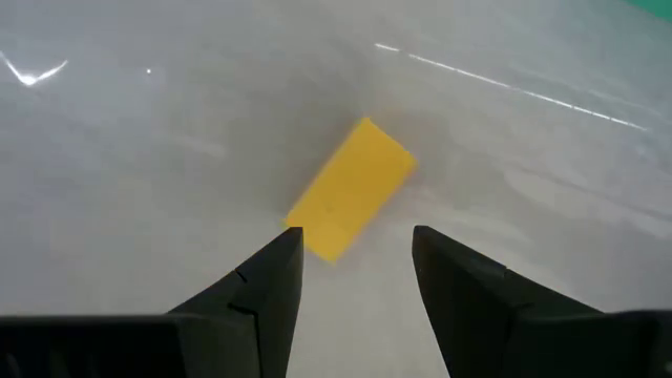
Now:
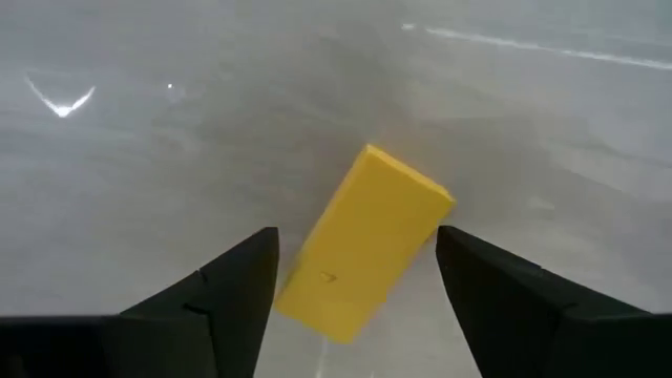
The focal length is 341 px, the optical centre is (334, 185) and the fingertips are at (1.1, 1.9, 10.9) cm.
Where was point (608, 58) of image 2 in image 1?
[530, 91]
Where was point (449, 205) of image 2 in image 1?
[414, 166]
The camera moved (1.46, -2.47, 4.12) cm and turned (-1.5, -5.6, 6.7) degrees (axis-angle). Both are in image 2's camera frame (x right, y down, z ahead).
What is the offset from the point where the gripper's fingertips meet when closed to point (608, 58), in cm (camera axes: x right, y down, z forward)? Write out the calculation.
In image 1: (530, 91)
Lens distortion: small
With the camera's turn undone = (530, 91) rotated by (1.5, 5.6, -6.7) degrees = (565, 49)
Disparity in x = 565 - 608 = -43 px
Pixels from centre = 565 - 334 = 231 px
Depth = (focal length · move right - pixels from centre · move ahead) / disparity = (341 · 1.46 - 231 · 4.12) / (-43) = (497.86 - 951.72) / (-43) = -453.86 / (-43) = 10.6 cm
Right of the camera ≈ 8.7 cm
Down from the camera ≈ -4.0 cm
From the fingertips = (right, down, depth) - fingertips = (8.7, -4.0, 10.6) - (1.1, 1.9, 10.9) = (7.6, -5.9, -0.3) cm
Between the fingers? no
